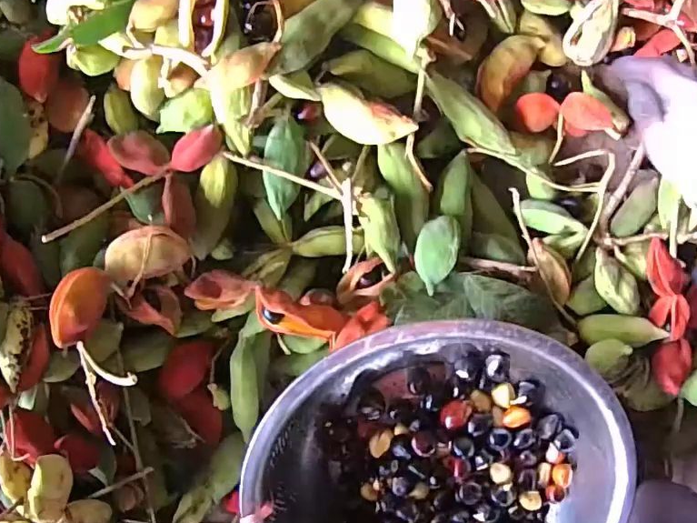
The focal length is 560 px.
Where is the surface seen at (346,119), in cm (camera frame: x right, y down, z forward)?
(-0.5, -11.3, 43.7)

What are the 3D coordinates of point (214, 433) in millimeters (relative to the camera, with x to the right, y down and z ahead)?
(-145, 171, 551)

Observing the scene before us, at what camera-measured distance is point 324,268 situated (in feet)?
1.738

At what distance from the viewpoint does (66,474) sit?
17.43 inches

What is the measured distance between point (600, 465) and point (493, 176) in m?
0.296

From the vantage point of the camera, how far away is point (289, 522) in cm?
48.0

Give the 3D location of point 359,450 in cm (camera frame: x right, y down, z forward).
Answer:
(0.7, 17.8, 51.3)

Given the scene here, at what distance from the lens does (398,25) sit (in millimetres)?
401

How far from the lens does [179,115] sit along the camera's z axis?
0.428 m

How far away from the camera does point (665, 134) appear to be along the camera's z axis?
367 millimetres

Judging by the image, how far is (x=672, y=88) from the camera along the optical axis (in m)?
0.360

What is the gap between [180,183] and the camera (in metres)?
0.466

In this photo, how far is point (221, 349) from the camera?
1.743 feet
